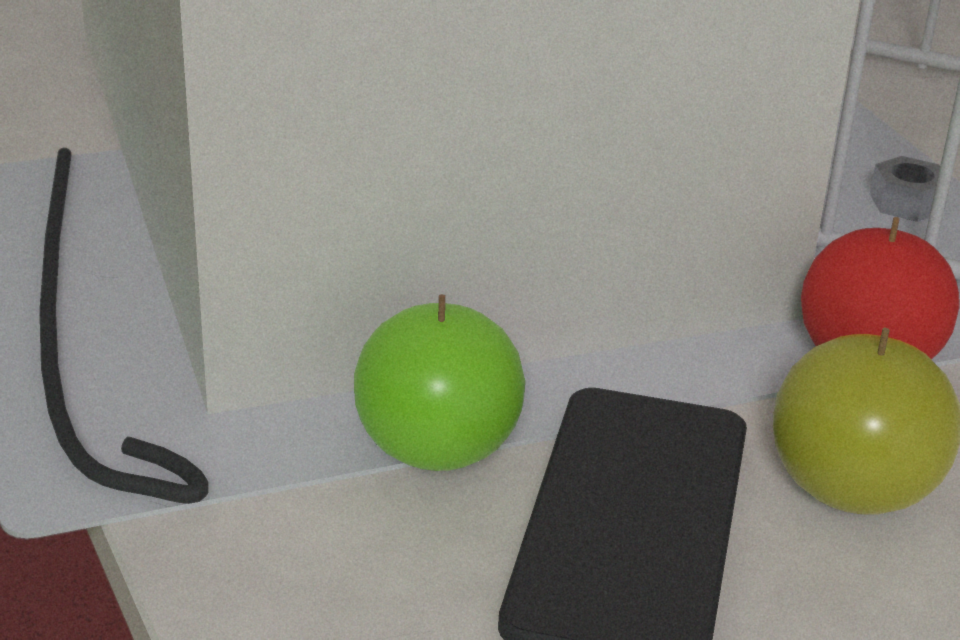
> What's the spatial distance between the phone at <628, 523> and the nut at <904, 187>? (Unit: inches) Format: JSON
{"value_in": 11.3}
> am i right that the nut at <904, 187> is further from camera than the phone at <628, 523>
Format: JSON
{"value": true}
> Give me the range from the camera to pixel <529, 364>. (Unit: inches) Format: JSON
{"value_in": 25.8}
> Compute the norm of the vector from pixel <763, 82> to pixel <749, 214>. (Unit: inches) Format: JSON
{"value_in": 2.3}
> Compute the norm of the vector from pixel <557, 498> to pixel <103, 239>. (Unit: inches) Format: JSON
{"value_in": 10.7}
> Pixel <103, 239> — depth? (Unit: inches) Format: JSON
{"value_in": 28.6}
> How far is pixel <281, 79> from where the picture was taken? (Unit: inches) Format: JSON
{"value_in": 21.8}
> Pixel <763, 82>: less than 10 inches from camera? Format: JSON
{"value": false}
